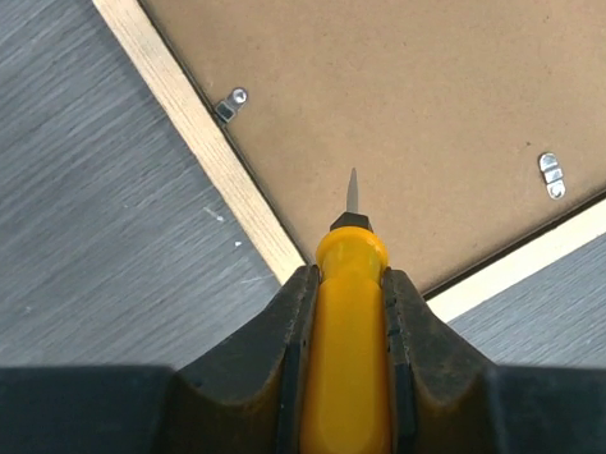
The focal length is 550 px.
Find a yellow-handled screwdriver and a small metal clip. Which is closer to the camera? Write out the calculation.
Yellow-handled screwdriver: pixel (347, 402), depth ≈ 9.2 cm
Small metal clip: pixel (546, 161), depth ≈ 25.7 cm
Depths: 9.2 < 25.7
Closer: yellow-handled screwdriver
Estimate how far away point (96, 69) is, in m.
0.240
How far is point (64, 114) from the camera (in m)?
0.243
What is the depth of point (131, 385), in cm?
3.4
